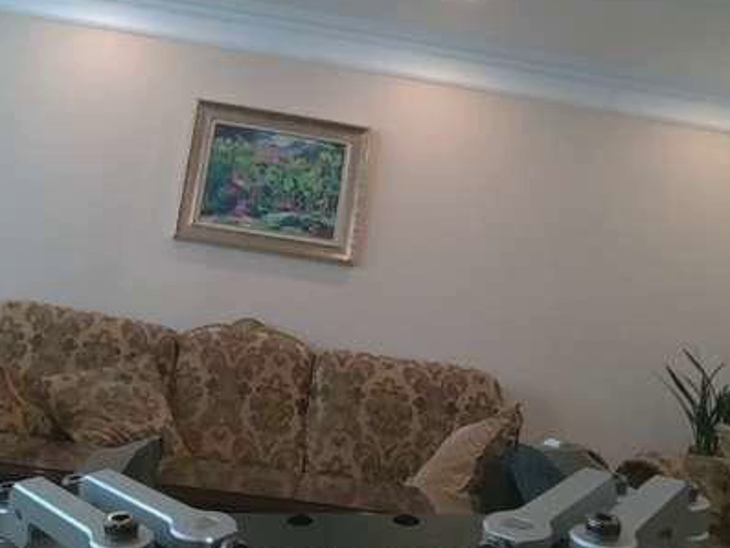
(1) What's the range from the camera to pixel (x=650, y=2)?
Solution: Approximately 2.96 metres
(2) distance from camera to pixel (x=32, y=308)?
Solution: Approximately 2.52 metres
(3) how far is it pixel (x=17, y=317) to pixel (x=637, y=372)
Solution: Approximately 2.51 metres
